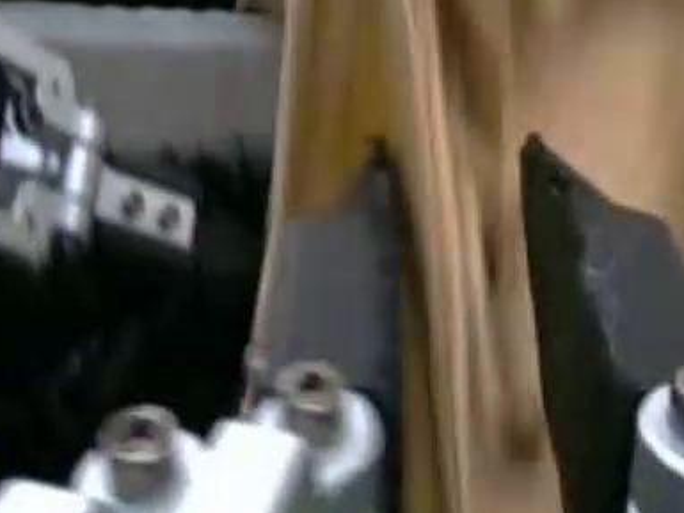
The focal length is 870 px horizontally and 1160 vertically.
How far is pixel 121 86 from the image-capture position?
77.9cm

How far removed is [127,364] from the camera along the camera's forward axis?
0.811 feet

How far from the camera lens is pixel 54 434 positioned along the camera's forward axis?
239mm

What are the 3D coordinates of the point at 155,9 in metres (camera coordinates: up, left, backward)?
(0.174, 0.173, -0.816)

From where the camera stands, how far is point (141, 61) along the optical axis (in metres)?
0.78

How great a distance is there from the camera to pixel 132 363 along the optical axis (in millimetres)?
248

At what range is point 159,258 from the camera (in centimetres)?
23.9

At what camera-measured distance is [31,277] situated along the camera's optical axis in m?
0.22

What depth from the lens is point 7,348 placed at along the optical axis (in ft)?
0.75

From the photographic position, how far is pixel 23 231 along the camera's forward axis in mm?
211

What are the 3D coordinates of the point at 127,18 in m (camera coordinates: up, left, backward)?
(0.163, 0.194, -0.794)
